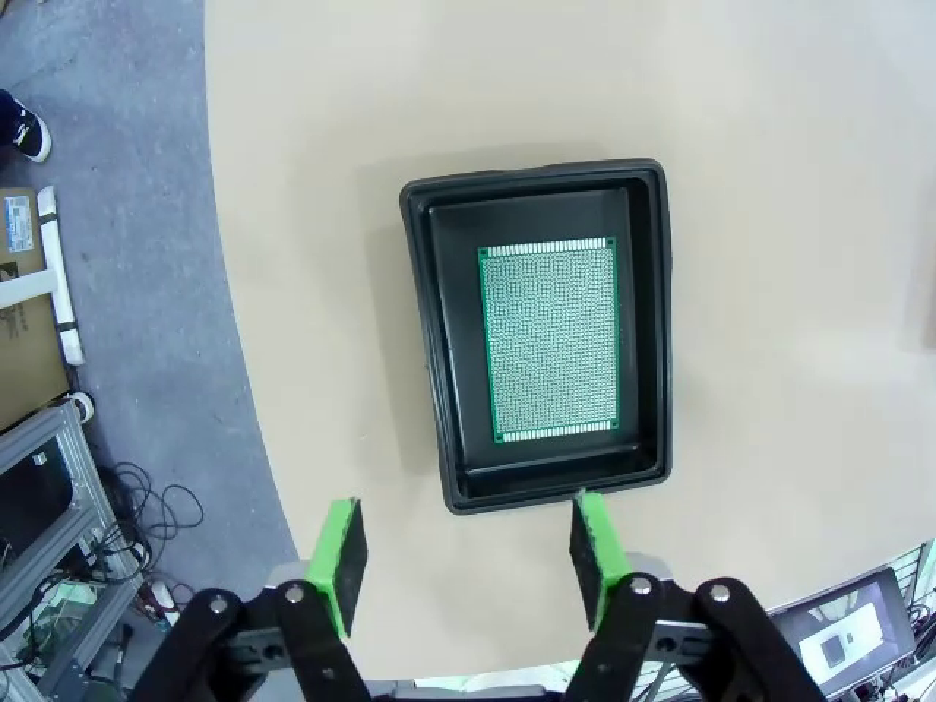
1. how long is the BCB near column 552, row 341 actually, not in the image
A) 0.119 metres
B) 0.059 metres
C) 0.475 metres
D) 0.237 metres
A)
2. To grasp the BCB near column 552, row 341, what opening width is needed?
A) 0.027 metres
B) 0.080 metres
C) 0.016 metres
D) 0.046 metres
B)
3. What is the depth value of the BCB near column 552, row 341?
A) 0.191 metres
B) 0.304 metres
B)
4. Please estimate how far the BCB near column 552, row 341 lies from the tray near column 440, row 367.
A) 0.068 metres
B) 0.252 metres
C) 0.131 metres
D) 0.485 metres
A)
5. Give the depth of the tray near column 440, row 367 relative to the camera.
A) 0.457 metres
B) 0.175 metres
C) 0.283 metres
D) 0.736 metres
C)
